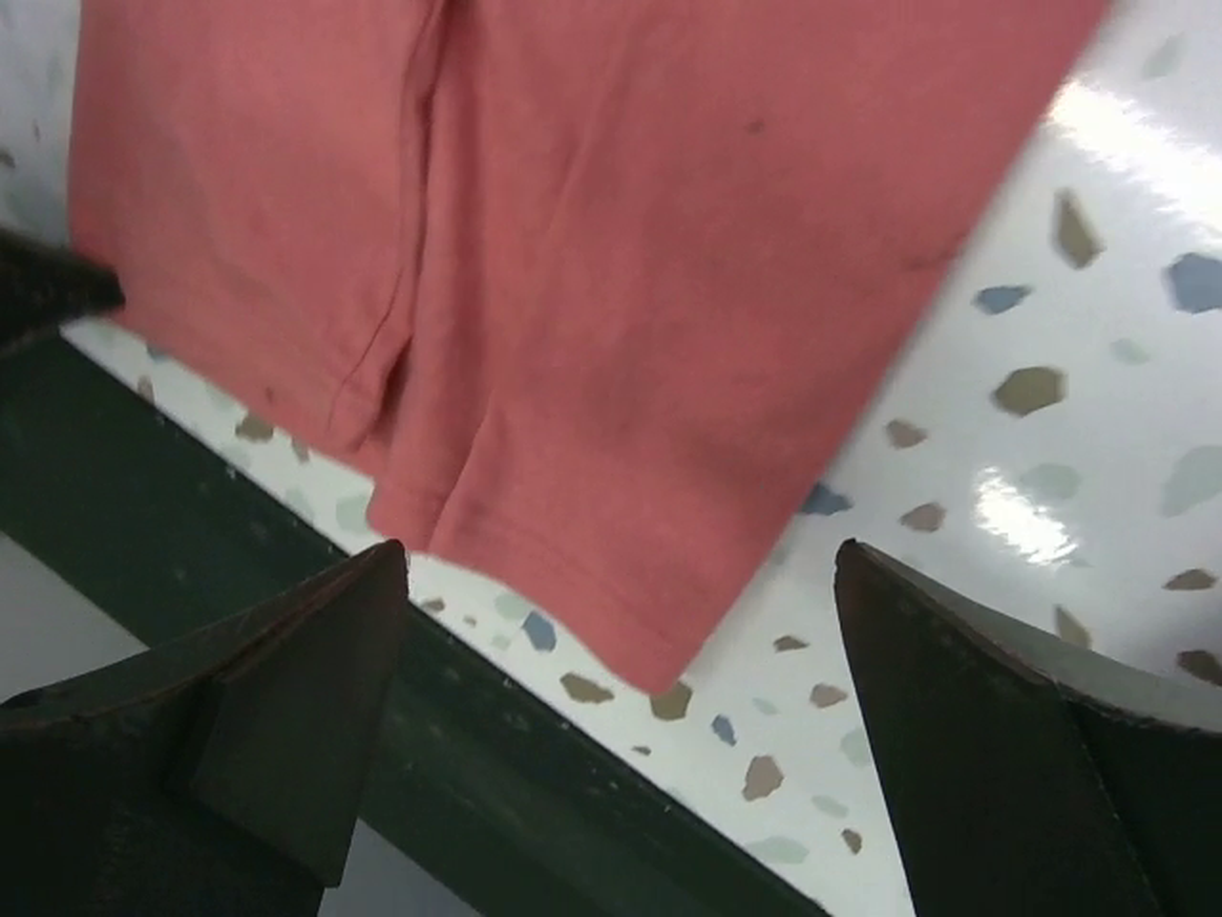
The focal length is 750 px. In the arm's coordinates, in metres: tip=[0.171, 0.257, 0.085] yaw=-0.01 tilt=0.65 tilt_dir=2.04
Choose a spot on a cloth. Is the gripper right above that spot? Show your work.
Cloth: at (583, 268)
Spot straight below the gripper: (707, 457)
Gap right in the picture ~ -0.038 m
Gap up in the picture ~ 0.053 m
Picture right, in the arm's axes = (cos(yaw), sin(yaw)) = (cos(-0.01), sin(-0.01)) = (1.000, -0.010)
Picture up, in the arm's axes = (-sin(yaw), cos(yaw)) = (0.010, 1.000)
Move = gap right * picture right + gap up * picture up = -0.038 * (1.000, -0.010) + 0.053 * (0.010, 1.000) = (-0.037, 0.053) m
New position = tip + move = (0.171, 0.257) + (-0.037, 0.053) = (0.134, 0.310) m
Distance to move = sqrt((-0.037)**2 + 0.053**2) = 0.065 m
Lined up (within 0.02 m)? 0.065 >= 0.02, so no
